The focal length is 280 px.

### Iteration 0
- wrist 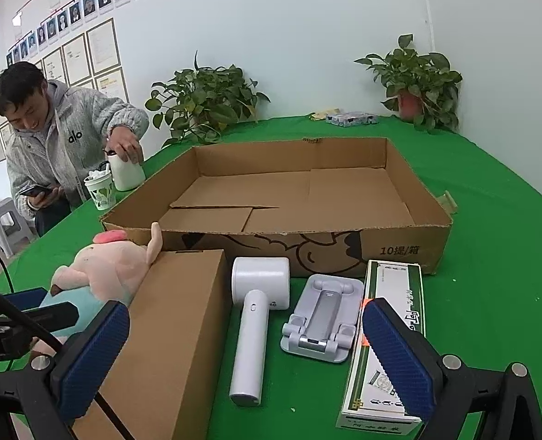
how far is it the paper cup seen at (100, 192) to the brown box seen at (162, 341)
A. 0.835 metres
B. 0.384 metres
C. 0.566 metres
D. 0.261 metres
C.

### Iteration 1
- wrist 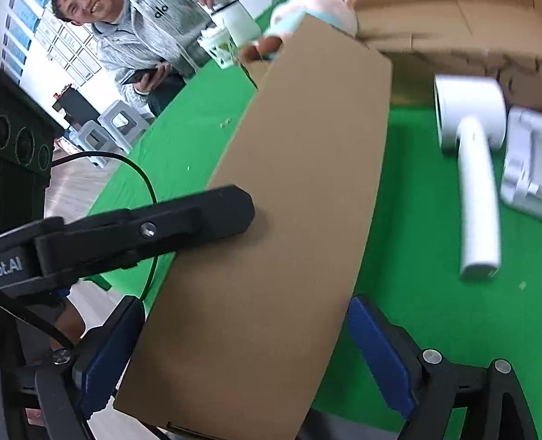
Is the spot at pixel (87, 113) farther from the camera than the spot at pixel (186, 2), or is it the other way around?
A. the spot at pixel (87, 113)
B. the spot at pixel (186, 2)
A.
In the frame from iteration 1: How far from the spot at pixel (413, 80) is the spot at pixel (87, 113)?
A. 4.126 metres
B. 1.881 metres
A.

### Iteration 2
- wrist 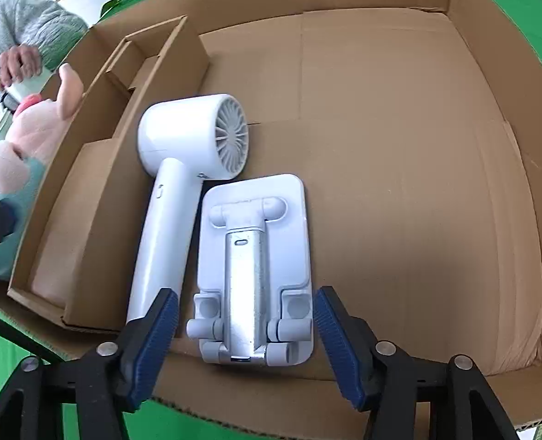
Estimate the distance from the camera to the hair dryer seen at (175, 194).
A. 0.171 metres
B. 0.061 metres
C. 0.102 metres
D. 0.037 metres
A.
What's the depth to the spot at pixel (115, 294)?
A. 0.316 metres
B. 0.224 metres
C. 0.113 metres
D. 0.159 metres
D.
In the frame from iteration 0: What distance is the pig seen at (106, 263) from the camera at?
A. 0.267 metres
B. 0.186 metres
A.
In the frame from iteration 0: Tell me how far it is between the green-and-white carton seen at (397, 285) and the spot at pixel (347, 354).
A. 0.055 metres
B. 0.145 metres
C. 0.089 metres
C.
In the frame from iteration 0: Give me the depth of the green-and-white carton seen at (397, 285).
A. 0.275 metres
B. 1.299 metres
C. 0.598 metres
A.
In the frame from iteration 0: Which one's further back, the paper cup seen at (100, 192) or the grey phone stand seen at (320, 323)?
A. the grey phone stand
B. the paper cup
B.
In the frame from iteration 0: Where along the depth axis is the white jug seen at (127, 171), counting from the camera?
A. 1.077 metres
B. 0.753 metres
B.
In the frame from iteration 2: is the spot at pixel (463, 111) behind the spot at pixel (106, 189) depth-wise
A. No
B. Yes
B.
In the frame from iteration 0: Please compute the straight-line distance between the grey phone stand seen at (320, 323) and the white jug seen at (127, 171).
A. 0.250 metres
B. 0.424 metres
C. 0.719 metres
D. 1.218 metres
C.
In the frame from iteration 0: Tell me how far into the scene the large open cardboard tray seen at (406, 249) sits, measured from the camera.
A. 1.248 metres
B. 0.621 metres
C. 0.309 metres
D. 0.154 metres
C.
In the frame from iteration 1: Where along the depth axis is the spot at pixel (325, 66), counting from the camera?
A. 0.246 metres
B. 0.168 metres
B.
